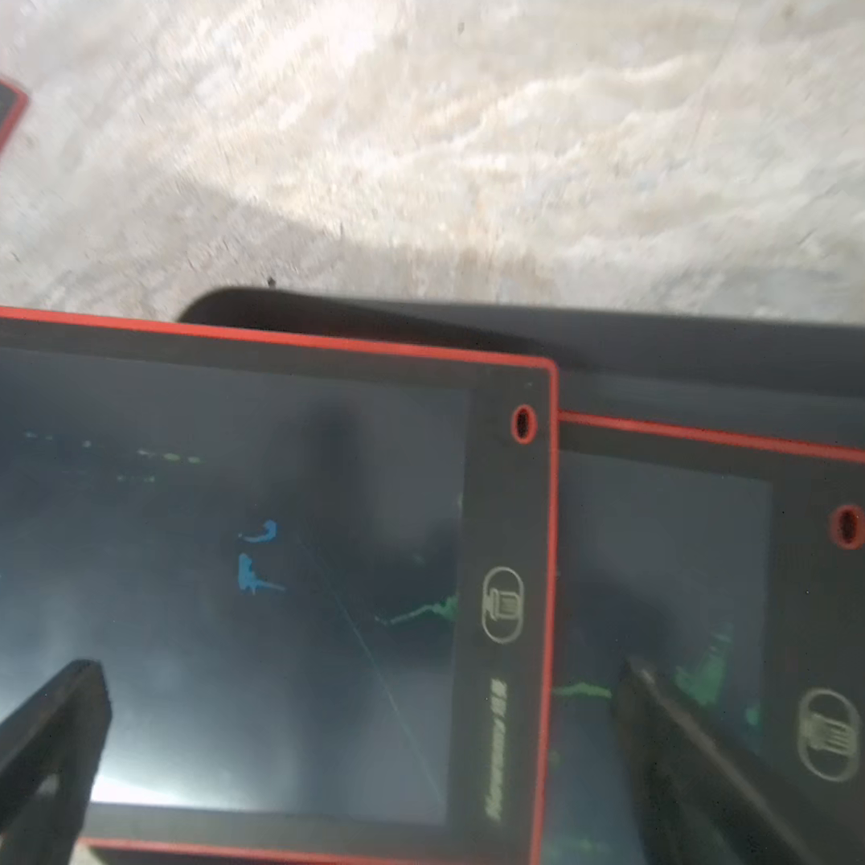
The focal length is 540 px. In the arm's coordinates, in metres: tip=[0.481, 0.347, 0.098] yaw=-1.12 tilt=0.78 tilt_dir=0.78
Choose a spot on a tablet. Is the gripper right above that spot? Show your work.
Tablet: at (257, 518)
Going straight down, the gripper lands at: (437, 632)
Gap right in the image: about -0.049 m
Gap up in the image: about 0.029 m
Image right, in the arm's axes = (cos(yaw), sin(yaw)) = (cos(-1.12), sin(-1.12)) = (0.436, -0.900)
Image up, in the arm's axes = (-sin(yaw), cos(yaw)) = (0.900, 0.436)
Move = gap right * image right + gap up * image up = -0.049 * (0.436, -0.900) + 0.029 * (0.900, 0.436) = (0.005, 0.057) m
Goal = tip + move = (0.481, 0.347) + (0.005, 0.057) = (0.486, 0.404) m
Distance to move = sqrt(0.005^2 + 0.057^2) = 0.057 m
Lined up (within 0.02 m)? 0.057 >= 0.02, so no
